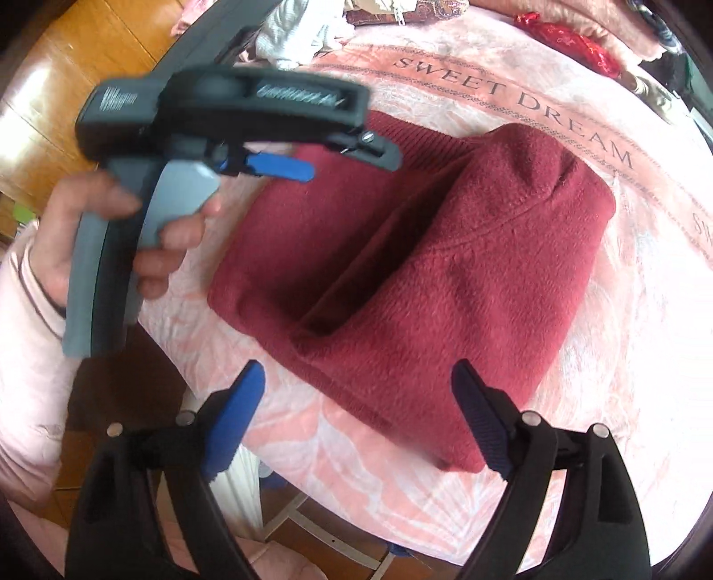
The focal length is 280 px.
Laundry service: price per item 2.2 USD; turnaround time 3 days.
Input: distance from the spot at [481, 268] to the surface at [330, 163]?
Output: 184 millimetres
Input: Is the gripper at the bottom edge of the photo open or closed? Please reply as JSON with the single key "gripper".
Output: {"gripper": "open"}
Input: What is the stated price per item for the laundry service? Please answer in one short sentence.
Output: The stated price per item is 2.2 USD.
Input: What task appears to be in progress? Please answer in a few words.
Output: Folding a garment.
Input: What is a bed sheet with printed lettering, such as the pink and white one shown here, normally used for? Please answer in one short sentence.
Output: It is normally used to cover a mattress for sleeping.
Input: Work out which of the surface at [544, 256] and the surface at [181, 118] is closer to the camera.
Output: the surface at [181, 118]
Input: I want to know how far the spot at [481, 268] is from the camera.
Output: 164 millimetres
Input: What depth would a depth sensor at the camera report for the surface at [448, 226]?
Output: 175 millimetres
